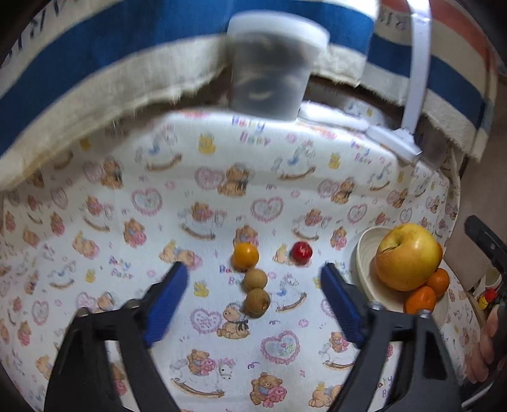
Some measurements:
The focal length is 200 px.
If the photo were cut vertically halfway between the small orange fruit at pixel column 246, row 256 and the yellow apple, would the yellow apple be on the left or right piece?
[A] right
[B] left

[A]

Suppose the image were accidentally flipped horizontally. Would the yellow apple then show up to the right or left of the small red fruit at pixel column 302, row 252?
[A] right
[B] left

[B]

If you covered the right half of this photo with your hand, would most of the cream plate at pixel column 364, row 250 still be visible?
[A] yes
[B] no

[B]

